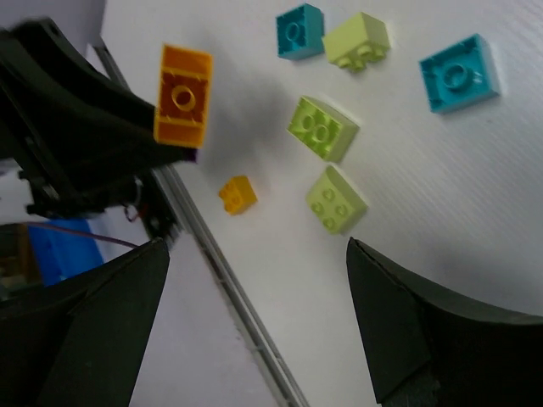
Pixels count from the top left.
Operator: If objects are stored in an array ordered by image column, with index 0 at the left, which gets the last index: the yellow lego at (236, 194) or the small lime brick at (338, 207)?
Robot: the small lime brick
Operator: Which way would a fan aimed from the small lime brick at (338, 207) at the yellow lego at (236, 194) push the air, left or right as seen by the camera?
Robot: left
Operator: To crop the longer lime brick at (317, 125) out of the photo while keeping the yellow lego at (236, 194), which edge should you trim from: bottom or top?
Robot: top
